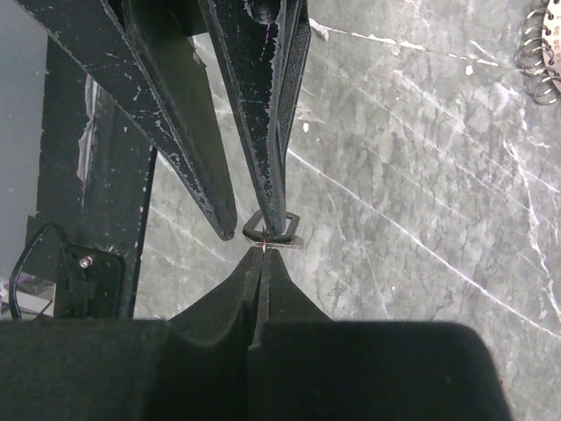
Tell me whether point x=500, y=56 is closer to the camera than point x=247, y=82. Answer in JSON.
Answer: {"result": false}
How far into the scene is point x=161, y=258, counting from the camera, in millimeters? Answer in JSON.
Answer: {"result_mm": 389}
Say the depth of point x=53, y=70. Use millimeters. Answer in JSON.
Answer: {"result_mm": 356}
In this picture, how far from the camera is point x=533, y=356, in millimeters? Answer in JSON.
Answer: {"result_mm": 359}
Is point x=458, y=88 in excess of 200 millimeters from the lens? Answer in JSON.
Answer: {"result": true}
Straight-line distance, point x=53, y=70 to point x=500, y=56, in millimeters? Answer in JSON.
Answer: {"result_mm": 398}
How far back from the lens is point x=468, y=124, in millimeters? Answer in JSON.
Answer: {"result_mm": 323}
